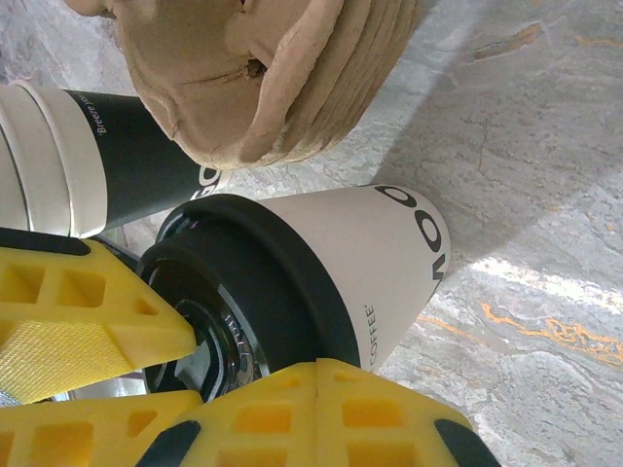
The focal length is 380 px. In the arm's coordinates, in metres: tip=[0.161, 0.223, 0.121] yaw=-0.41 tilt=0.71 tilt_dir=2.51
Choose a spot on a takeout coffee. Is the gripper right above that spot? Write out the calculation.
Takeout coffee: at (389, 263)
Going straight down, the gripper lands at: (370, 335)
Gap right in the image ~ -0.005 m, ignoring height (the point only appears right of the landing spot because of the viewpoint)
Gap up in the image ~ 0.015 m
Image right, in the arm's axes = (cos(yaw), sin(yaw)) = (cos(-0.41), sin(-0.41)) = (0.917, -0.399)
Image up, in the arm's axes = (-sin(yaw), cos(yaw)) = (0.399, 0.917)
Move = gap right * image right + gap up * image up = -0.005 * (0.917, -0.399) + 0.015 * (0.399, 0.917) = (0.001, 0.016) m
New position = tip + move = (0.161, 0.223) + (0.001, 0.016) = (0.162, 0.239) m
Length of the move = sqrt(0.001**2 + 0.016**2) = 0.016 m
Lined up (within 0.02 m)? 0.016 < 0.02, so yes
